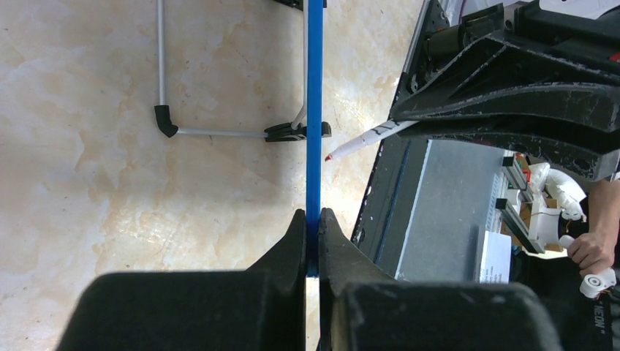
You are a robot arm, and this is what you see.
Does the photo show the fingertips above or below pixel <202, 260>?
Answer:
Above.
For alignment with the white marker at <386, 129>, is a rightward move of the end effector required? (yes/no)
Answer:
Yes.
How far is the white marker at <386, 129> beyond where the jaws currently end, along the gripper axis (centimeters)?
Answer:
~9 cm.
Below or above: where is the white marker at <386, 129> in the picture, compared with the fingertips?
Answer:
Above.
